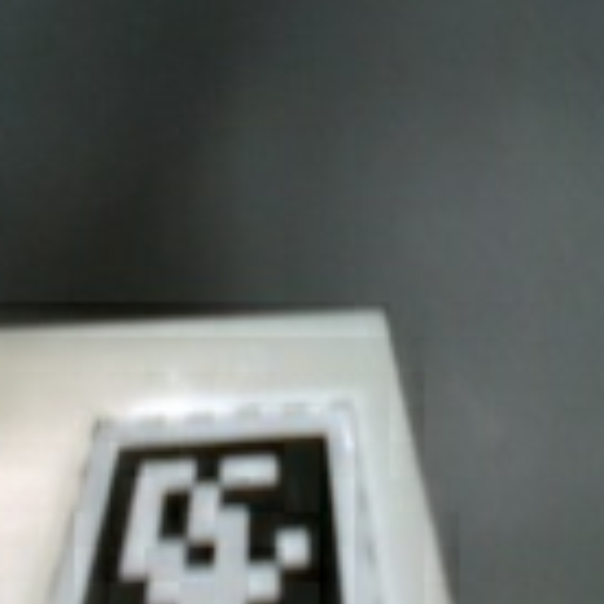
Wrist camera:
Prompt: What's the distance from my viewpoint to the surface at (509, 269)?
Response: ~13.6 cm

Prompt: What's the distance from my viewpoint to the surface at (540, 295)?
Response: ~13.8 cm

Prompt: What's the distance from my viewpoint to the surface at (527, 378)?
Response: ~14.2 cm

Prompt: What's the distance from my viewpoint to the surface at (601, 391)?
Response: ~14.5 cm

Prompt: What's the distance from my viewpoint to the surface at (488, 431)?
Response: ~14.3 cm

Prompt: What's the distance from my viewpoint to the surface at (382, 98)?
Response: ~12.5 cm

